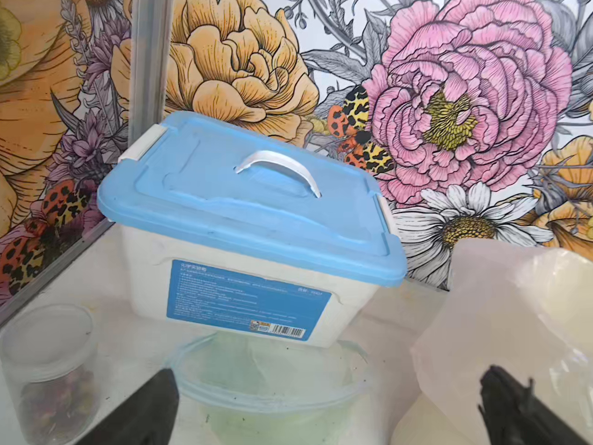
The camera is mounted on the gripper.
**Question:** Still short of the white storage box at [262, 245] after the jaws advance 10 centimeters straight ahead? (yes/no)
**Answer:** Yes.

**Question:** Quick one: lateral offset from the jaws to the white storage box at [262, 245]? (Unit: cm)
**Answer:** 7.0 centimeters left.

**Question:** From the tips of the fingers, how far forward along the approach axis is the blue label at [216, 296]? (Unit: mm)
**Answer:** 214 millimeters.

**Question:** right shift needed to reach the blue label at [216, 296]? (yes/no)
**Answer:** No.

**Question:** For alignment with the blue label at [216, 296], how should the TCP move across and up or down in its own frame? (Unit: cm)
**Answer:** 13.5 centimeters left, 15.3 centimeters down.

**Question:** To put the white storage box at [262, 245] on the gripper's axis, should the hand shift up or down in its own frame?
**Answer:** Down.

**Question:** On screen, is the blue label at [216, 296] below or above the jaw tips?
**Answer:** Above.

